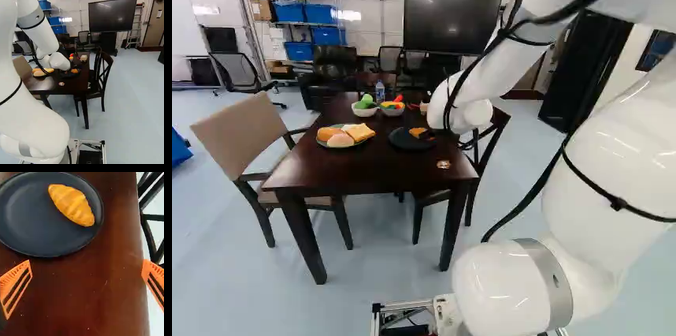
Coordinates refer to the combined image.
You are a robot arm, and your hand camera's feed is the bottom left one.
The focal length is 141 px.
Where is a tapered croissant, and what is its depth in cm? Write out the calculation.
Pixel: (72, 204)
Edges: (54, 184), (93, 224)
Size in pixels = sqrt((93 - 54)^2 + (224 - 184)^2) = 56 px
True size: about 13.2 cm
Distance from the camera = focal length * true size / size in pixels = 141 * 13.2 / 56 = 33.2 cm
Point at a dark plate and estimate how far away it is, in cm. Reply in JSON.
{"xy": [25, 215], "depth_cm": 31.8}
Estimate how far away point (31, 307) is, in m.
0.237
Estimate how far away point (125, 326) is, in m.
0.245
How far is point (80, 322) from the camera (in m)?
0.237
